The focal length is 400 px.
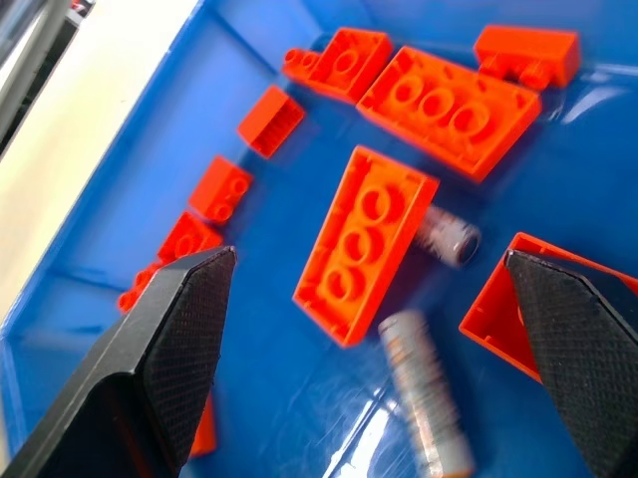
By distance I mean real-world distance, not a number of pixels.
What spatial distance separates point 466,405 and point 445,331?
0.023 metres

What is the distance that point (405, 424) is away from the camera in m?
0.125

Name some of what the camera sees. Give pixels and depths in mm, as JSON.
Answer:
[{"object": "battery", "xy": [428, 404], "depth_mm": 111}]

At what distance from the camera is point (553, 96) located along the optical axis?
0.130m

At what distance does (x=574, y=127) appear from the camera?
0.405ft

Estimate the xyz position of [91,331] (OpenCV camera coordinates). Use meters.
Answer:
(-0.118, 0.049, 0.207)

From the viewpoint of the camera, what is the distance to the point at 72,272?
196 mm

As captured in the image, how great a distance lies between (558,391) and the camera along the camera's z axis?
79mm

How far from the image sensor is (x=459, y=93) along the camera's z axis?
139mm

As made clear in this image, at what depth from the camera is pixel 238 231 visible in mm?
202

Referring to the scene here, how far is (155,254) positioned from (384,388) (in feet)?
0.472

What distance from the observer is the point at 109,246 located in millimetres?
201

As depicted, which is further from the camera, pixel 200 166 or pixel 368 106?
pixel 200 166

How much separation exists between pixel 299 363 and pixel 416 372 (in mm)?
54

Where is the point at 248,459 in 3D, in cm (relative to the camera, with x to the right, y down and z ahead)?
(-2.6, 8.6, 15.2)

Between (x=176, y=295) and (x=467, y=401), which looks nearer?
(x=176, y=295)

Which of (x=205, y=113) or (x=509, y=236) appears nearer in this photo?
(x=509, y=236)

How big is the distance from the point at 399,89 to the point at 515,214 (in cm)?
6.7
